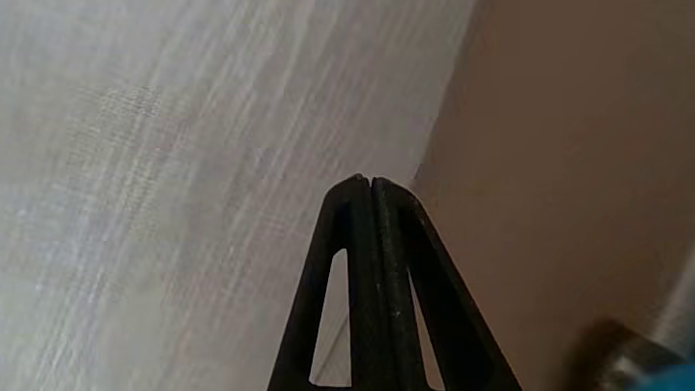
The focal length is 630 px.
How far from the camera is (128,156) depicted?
20.7 centimetres

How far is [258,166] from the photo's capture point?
214 millimetres

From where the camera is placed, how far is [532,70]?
0.21 metres

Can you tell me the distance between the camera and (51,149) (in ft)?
0.66

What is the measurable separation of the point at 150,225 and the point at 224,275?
32 millimetres

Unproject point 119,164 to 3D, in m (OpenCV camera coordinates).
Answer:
(-0.076, -0.010, 0.207)

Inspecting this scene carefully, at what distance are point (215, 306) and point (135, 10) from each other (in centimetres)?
10.6

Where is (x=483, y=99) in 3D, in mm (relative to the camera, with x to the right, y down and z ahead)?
(45, -32, 213)

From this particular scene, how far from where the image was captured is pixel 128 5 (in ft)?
0.63

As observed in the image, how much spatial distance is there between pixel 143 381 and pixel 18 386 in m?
0.05

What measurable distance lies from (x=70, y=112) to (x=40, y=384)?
0.10 metres

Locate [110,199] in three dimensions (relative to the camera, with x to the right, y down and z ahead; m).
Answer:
(-0.081, 0.002, 0.210)

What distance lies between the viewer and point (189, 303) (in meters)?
0.23

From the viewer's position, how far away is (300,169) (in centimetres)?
21.7

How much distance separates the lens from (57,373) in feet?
0.74

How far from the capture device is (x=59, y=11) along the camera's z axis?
19.0cm

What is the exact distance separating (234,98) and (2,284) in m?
0.10

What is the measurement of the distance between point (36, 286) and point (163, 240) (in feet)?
0.16
